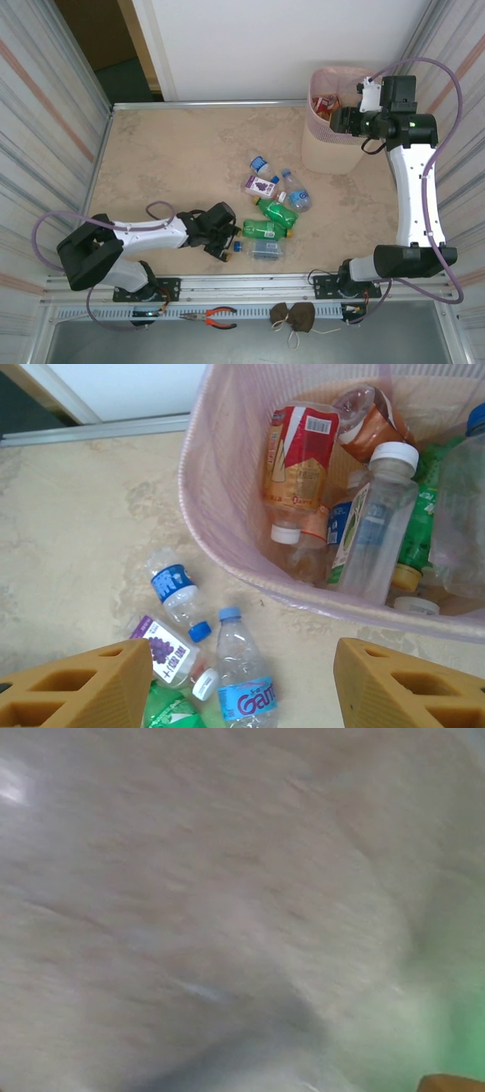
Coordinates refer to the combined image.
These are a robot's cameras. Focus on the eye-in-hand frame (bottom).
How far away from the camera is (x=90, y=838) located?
63 millimetres

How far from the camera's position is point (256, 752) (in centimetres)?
6.3

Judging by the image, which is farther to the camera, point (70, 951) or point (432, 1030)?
point (432, 1030)

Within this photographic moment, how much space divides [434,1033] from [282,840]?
72 millimetres

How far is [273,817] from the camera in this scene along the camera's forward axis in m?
0.070

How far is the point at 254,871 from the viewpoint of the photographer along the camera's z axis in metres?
0.076

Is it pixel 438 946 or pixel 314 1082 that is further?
pixel 314 1082

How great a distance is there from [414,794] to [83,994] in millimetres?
47

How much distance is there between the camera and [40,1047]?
8.9 centimetres

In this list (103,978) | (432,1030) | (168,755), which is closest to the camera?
(168,755)

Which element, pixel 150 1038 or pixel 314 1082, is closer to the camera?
pixel 150 1038

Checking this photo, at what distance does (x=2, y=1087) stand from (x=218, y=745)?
62mm

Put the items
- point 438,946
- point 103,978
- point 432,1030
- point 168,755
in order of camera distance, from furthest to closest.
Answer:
point 432,1030, point 438,946, point 103,978, point 168,755

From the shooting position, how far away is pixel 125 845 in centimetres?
6.6

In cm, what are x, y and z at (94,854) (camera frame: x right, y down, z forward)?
(-1.5, -0.6, 6.5)

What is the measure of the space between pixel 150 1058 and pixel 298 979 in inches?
1.01

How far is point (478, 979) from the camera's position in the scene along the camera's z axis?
0.118 meters

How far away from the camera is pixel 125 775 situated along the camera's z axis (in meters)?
0.059

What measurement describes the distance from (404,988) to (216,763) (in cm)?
6.3

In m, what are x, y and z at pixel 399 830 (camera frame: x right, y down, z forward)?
(0.019, -0.010, 0.079)

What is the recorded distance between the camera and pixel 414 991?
4.44 inches

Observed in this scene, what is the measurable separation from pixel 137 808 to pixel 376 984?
5.8cm

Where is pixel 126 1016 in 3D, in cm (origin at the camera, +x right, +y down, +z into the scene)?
(-1.6, 1.5, 9.0)
